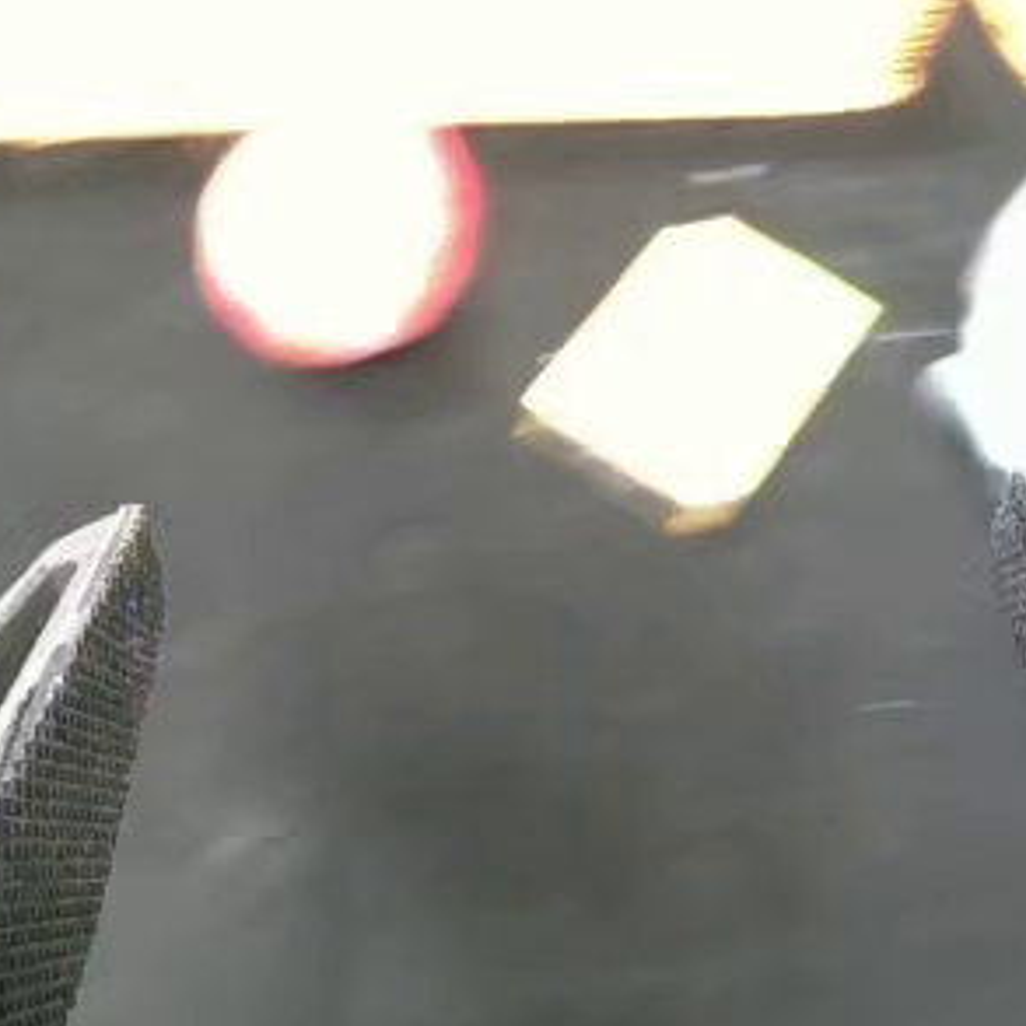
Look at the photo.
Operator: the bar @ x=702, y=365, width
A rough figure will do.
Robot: Close to 8 cm.
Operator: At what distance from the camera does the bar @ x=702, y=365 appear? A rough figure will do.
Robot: That's 38 cm.
